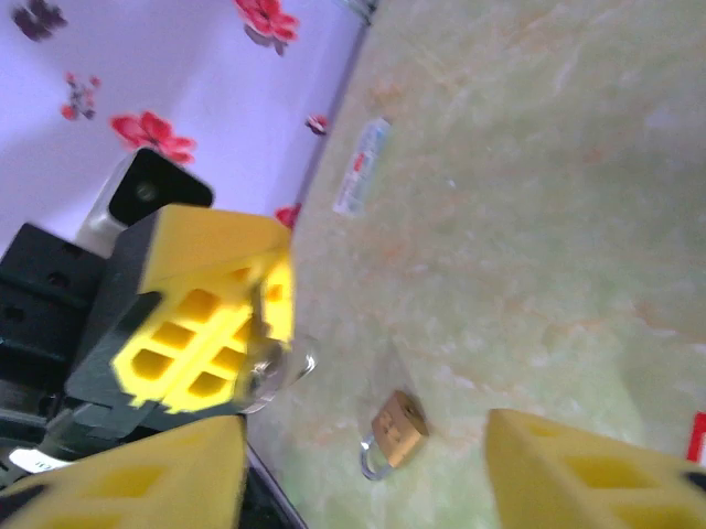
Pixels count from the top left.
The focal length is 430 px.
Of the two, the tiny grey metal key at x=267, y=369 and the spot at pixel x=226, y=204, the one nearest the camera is the tiny grey metal key at x=267, y=369.
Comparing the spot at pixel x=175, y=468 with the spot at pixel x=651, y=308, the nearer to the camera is the spot at pixel x=175, y=468.
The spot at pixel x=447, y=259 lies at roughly 381 millimetres from the camera.
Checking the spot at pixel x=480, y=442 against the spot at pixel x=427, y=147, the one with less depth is the spot at pixel x=480, y=442.
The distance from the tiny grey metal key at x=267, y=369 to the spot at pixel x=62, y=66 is 637 millimetres.
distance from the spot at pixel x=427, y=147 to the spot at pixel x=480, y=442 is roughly 298 millimetres
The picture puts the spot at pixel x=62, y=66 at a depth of 568 millimetres.
